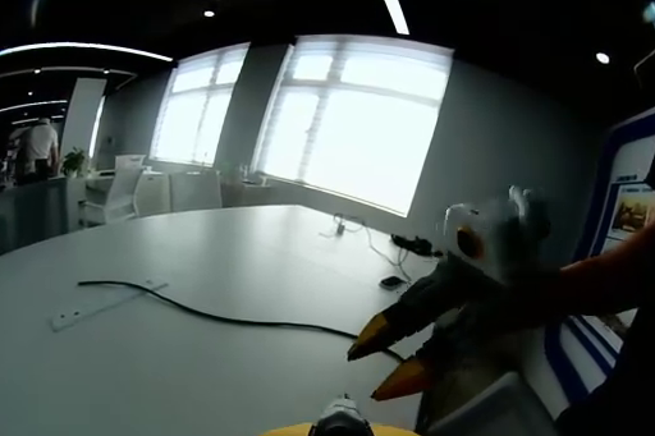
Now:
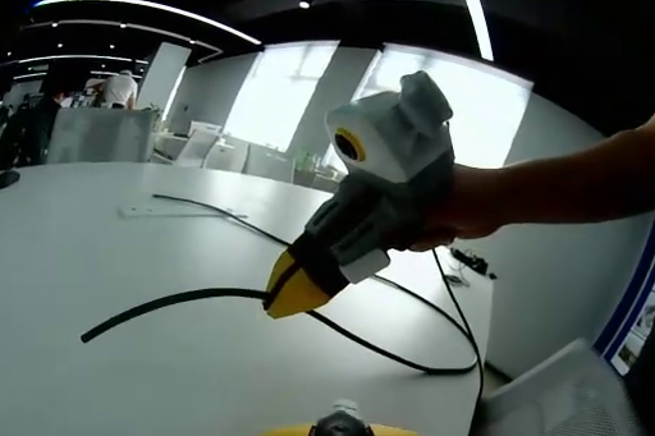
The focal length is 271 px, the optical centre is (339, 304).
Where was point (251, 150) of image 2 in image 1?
[173, 179]
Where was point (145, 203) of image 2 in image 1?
[72, 303]
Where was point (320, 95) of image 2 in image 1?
[237, 100]
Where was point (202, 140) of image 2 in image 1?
[128, 174]
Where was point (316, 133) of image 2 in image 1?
[240, 140]
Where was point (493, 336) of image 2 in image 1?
hidden
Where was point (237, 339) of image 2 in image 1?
out of view
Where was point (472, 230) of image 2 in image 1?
moved
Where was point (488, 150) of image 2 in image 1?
[414, 125]
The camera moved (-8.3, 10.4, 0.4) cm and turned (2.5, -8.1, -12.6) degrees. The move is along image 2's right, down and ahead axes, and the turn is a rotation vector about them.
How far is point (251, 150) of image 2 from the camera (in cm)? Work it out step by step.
Match in image 1: (173, 179)
Lens distortion: too large to triangulate
Depth by eye ≈ 157.6 cm
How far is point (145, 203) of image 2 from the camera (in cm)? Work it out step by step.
Match in image 1: (72, 303)
Lens distortion: too large to triangulate
Depth by eye ≈ 41.8 cm
